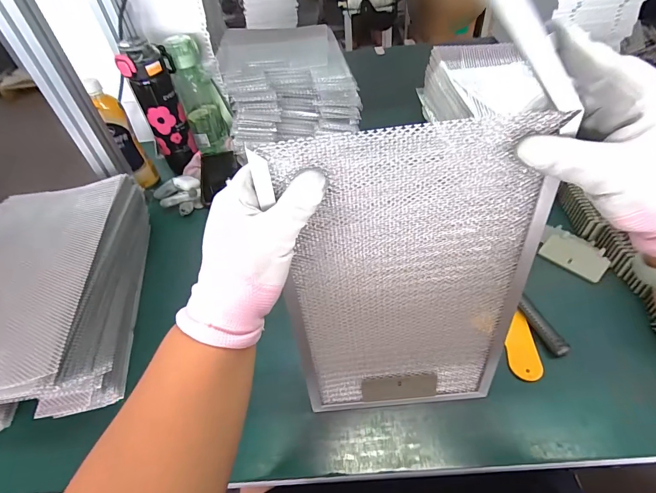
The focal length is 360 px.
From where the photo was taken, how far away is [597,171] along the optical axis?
0.209 metres

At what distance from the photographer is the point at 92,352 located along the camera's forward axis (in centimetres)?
42.7

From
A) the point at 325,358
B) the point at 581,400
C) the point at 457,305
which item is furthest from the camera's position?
the point at 581,400

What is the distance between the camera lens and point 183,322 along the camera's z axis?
23.9 cm

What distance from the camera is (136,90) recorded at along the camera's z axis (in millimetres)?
668

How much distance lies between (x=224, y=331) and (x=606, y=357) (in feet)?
1.567

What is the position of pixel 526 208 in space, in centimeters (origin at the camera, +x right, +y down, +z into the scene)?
(14.7, -2.8, 26.7)

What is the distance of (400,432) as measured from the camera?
0.411 meters

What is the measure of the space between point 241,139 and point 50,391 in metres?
0.421

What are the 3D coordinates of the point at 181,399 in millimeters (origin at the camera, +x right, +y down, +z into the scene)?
(-93, 97, 227)

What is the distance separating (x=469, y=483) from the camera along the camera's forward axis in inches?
18.84

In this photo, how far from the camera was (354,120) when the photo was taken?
615mm

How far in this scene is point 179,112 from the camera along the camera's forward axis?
70.9 cm

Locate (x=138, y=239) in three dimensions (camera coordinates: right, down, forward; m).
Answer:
(-0.312, -0.011, 0.593)

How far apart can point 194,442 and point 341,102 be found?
50.8 cm

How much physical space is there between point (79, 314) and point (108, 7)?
0.577 metres

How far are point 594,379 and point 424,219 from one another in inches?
14.32

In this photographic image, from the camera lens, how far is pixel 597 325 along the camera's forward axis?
469mm

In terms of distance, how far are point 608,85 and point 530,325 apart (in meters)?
0.357

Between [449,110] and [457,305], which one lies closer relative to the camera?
[457,305]

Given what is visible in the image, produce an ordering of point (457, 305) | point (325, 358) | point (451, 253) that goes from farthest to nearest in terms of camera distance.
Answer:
point (325, 358) → point (457, 305) → point (451, 253)

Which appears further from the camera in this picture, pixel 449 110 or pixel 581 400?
pixel 449 110

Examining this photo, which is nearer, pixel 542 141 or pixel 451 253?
pixel 542 141
